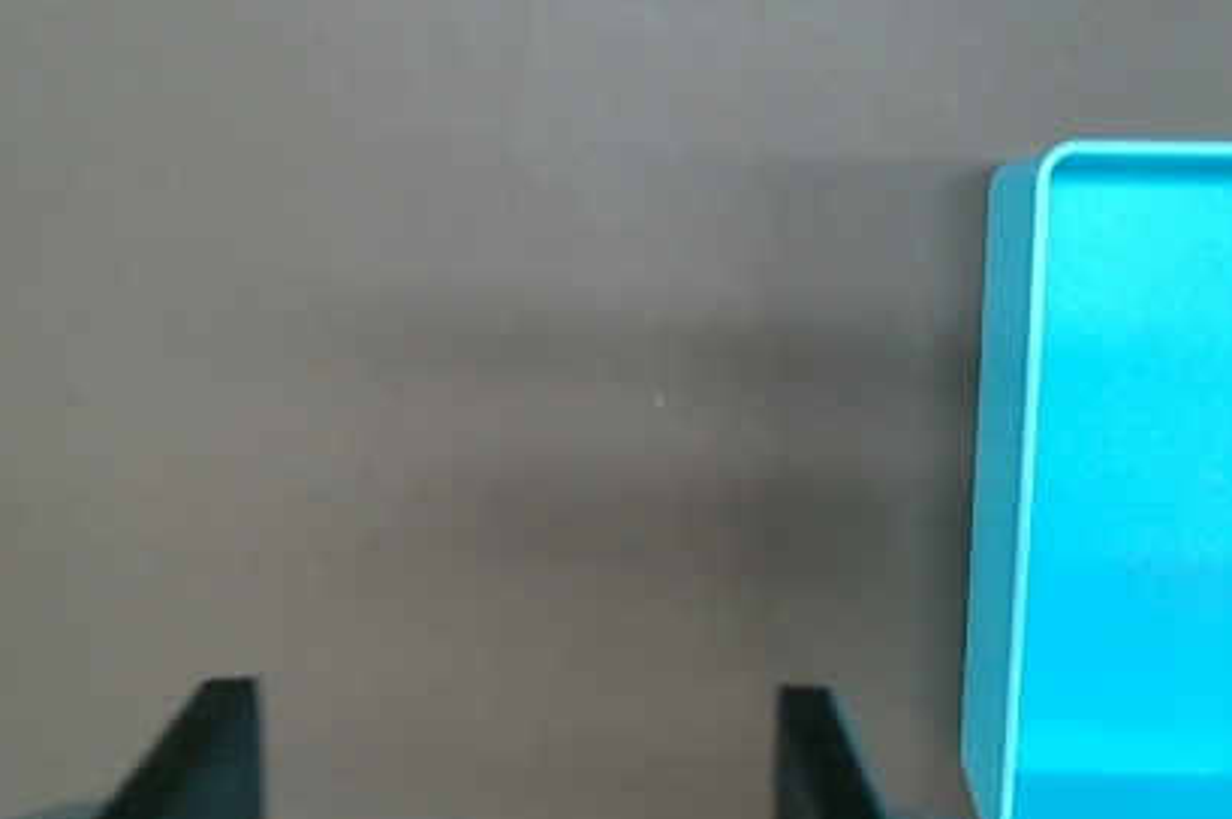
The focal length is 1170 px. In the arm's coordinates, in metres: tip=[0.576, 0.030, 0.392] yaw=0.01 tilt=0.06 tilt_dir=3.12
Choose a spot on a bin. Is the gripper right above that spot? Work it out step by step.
Bin: pixel (1007, 492)
Going straight down, the gripper lands at: (625, 345)
Offset right in the image ≈ 0.161 m
Offset up in the image ≈ -0.053 m
Image right, in the arm's axes = (cos(yaw), sin(yaw)) = (cos(0.01), sin(0.01)) = (1.000, 0.010)
Image up, in the arm's axes = (-sin(yaw), cos(yaw)) = (-0.010, 1.000)
Move = offset right × image right + offset up × image up = 0.161 × (1.000, 0.010) + (-0.053) × (-0.010, 1.000) = (0.162, -0.051) m
Goal = tip + move = (0.576, 0.030) + (0.162, -0.051) = (0.738, -0.021) m
Distance to move = √(0.162² + (-0.051)²) = 0.170 m
Lined up (within 0.02 m)? 0.170 ≥ 0.02, so no
